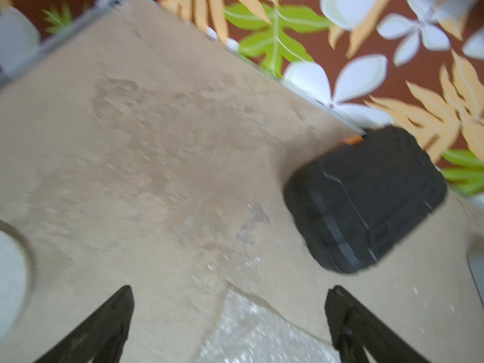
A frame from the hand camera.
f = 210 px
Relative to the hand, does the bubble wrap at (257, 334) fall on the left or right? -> Right.
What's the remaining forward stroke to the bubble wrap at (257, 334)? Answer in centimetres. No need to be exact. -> 7 cm.
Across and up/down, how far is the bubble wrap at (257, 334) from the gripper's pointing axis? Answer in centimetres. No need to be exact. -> Right 3 cm, then down 16 cm.
